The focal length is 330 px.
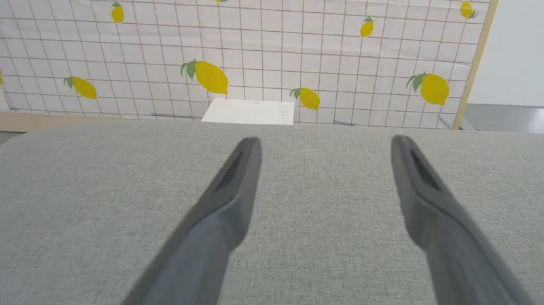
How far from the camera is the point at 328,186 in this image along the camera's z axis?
282mm

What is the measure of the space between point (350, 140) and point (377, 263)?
16.5 centimetres

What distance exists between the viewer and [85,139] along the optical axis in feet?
1.211

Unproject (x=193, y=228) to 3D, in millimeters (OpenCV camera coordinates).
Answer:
(-17, 16, 76)

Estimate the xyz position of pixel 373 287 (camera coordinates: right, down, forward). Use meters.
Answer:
(0.062, 0.083, 0.203)

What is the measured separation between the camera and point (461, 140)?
0.354 m

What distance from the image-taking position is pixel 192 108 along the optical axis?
92.5cm

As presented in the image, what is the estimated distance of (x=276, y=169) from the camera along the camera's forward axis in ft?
1.007

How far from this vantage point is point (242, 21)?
2.531ft

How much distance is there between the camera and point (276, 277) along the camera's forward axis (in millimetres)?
213

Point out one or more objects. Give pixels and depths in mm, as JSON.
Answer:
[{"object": "lemon-patterned panel", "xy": [231, 5], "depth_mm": 753}]

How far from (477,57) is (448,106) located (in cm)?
14.7

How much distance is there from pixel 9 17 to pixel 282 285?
96.6 cm

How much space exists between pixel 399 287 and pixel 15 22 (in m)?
1.009

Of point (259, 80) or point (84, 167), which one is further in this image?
point (259, 80)

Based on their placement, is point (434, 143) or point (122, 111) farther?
point (122, 111)

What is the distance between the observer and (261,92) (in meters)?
0.878

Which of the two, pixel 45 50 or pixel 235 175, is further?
pixel 45 50
